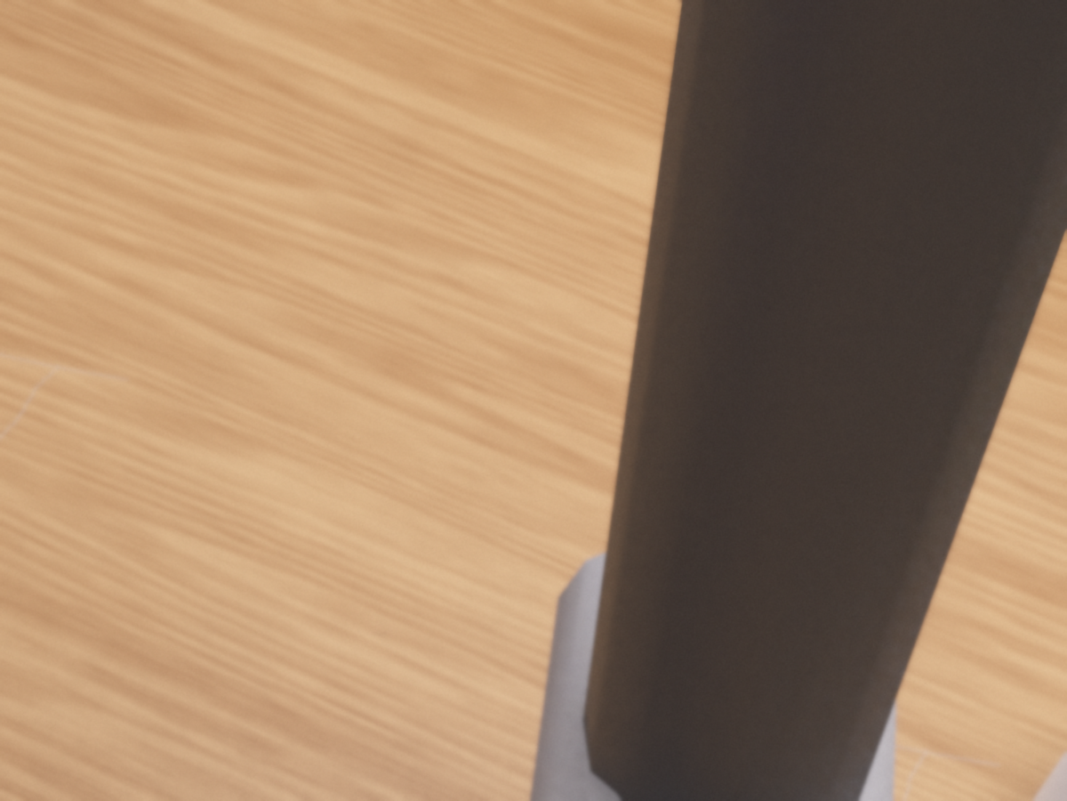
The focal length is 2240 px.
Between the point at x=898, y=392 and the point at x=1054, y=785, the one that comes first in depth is the point at x=898, y=392.
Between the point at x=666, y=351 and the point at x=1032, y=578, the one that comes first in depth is the point at x=666, y=351.
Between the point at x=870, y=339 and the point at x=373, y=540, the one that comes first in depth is the point at x=870, y=339.
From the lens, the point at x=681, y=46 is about 33.1 centimetres away.
